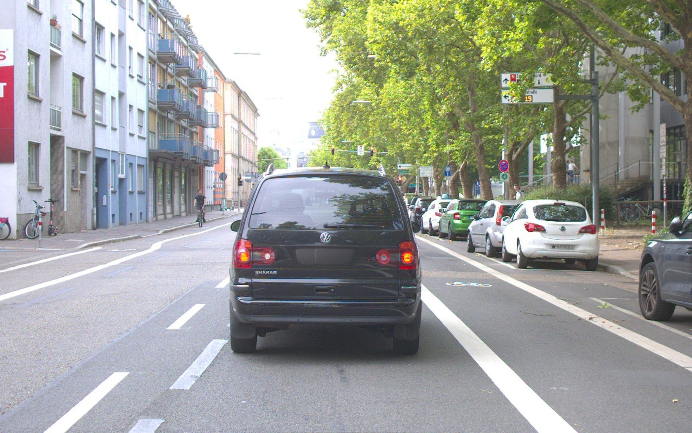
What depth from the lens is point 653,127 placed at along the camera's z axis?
72.0 metres

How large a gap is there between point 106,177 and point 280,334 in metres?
40.3

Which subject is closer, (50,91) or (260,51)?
(50,91)

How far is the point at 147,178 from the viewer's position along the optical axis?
60.9m

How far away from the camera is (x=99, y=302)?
16.8 metres

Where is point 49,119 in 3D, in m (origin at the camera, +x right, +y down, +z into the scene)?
(-9.58, -3.00, 40.27)

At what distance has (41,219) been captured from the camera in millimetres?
38134

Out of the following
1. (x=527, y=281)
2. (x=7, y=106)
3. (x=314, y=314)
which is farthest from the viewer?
(x=7, y=106)

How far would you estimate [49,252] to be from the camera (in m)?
31.2

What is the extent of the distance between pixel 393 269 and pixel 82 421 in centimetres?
323

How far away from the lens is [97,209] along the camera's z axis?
49553mm

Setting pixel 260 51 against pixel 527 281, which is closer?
pixel 527 281

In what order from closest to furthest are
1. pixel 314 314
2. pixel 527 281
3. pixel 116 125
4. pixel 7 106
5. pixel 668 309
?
pixel 314 314, pixel 668 309, pixel 527 281, pixel 7 106, pixel 116 125

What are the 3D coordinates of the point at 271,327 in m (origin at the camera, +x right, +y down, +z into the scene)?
(-0.60, 0.95, 10.28)

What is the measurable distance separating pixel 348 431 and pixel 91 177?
40.6 metres

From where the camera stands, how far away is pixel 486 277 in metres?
22.7

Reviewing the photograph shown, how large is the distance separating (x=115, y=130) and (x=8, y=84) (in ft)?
48.4

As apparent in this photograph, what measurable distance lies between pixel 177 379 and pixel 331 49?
60964mm

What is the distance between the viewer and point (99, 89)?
48613mm

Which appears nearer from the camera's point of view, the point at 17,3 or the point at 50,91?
the point at 17,3

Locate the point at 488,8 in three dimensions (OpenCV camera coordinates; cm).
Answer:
(430, -601, 3675)

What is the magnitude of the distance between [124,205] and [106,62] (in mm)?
6972

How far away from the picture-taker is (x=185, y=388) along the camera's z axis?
946 centimetres
